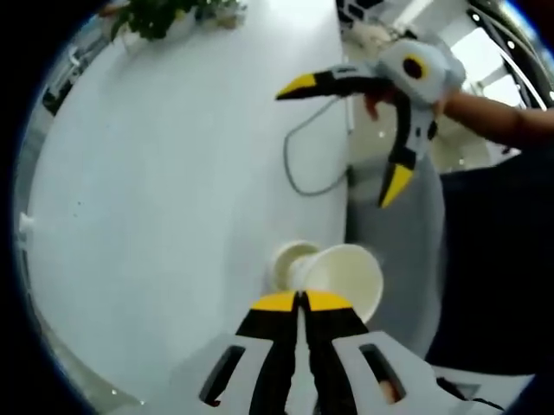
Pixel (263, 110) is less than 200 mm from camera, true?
no

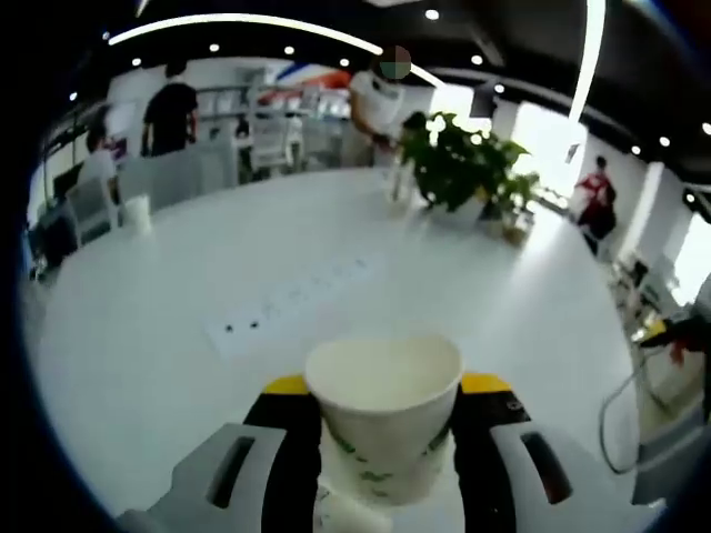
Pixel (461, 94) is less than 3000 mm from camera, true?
no

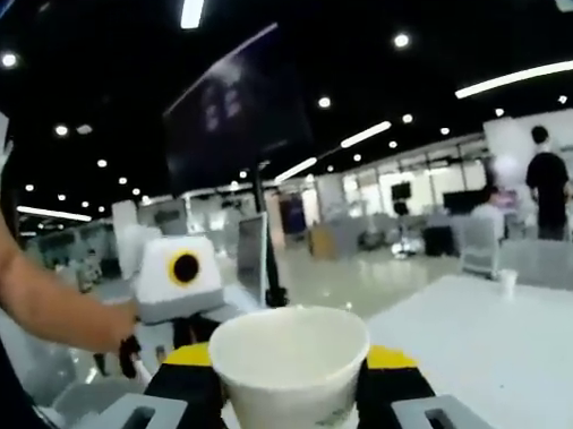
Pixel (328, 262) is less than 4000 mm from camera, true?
no

